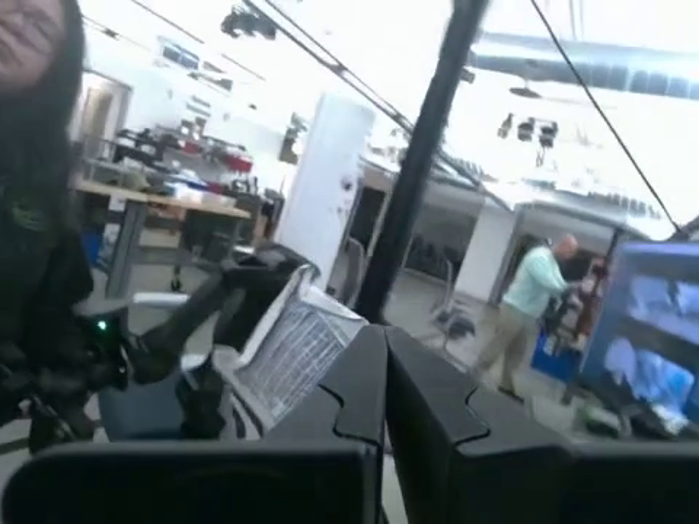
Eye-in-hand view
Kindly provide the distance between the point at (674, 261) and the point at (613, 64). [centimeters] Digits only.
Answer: 268
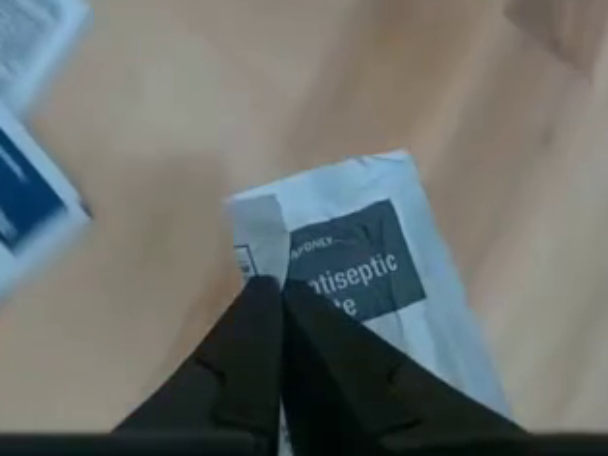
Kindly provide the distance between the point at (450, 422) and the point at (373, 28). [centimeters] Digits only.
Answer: 14
